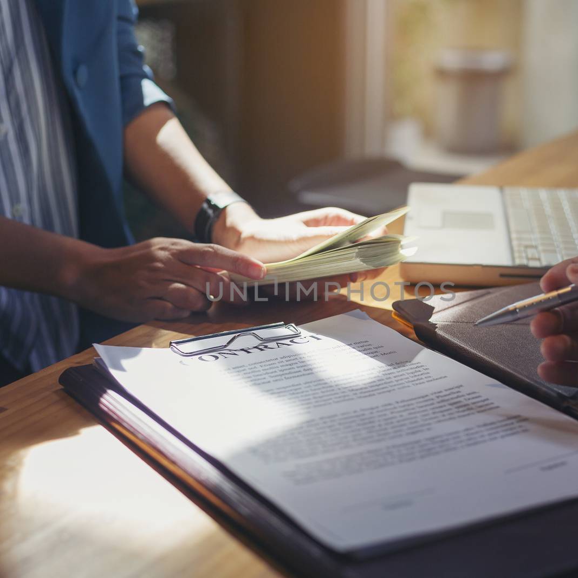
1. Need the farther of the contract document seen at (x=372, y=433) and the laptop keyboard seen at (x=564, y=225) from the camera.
The laptop keyboard.
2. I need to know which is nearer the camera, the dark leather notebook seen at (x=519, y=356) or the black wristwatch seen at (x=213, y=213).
The dark leather notebook.
